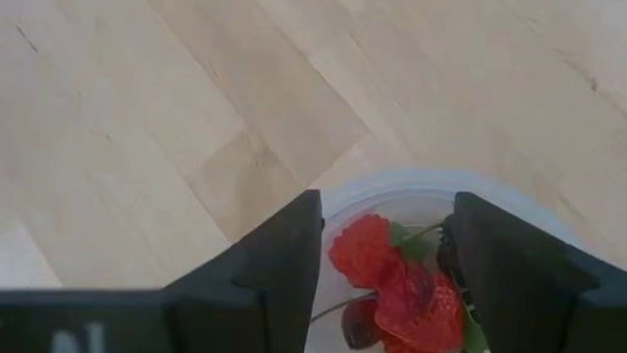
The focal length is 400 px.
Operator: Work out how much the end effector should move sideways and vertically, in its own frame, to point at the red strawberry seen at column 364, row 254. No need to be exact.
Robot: 1 cm left, 4 cm down
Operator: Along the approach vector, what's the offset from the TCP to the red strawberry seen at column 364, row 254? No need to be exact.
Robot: ~4 cm
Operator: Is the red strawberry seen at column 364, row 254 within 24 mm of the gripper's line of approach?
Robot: no
